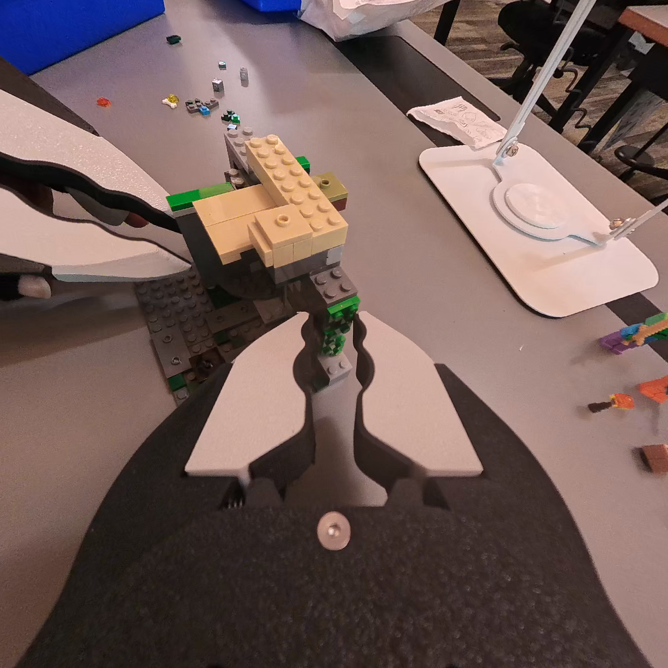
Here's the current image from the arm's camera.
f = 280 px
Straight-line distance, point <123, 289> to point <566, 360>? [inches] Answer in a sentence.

The distance is about 12.8 inches.

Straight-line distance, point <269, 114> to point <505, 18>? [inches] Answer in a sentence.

The distance is about 86.4 inches.

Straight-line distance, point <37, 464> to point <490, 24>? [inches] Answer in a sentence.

The distance is about 176.5 inches.

